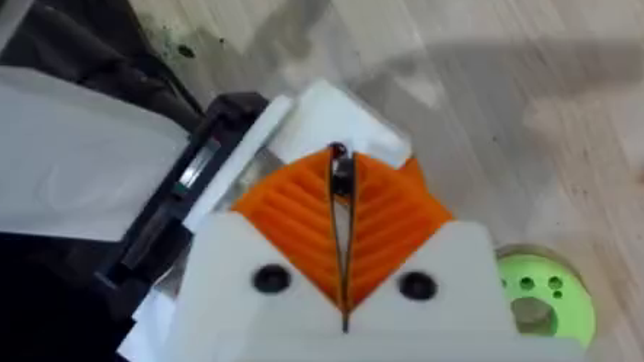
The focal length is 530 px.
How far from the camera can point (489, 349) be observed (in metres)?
0.12

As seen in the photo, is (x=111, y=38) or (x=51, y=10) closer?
(x=51, y=10)

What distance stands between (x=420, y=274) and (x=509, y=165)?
0.27m

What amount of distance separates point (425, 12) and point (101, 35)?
255 millimetres

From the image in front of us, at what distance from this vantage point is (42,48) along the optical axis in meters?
0.24

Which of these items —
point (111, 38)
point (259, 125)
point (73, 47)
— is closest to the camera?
point (259, 125)

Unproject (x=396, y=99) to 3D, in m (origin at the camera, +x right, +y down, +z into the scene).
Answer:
(0.055, -0.061, 0.392)

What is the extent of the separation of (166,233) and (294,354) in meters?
0.14

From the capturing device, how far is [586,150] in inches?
14.59

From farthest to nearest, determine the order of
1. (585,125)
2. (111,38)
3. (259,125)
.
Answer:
(111,38)
(585,125)
(259,125)

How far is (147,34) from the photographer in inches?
16.70

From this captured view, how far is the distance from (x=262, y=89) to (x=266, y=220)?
0.26m

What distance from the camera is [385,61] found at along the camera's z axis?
1.270 feet

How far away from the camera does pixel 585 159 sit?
0.37m

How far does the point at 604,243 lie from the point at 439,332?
314mm

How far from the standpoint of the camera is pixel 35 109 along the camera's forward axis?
17.3cm

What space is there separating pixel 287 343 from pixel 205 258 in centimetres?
4.7

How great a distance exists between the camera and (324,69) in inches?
15.68

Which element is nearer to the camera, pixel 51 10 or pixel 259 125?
pixel 259 125

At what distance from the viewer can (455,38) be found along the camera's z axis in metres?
0.37

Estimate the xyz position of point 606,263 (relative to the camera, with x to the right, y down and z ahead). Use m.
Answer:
(0.205, 0.060, 0.385)

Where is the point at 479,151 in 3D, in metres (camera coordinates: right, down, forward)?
(0.115, -0.021, 0.387)

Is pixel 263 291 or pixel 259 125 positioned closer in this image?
pixel 263 291
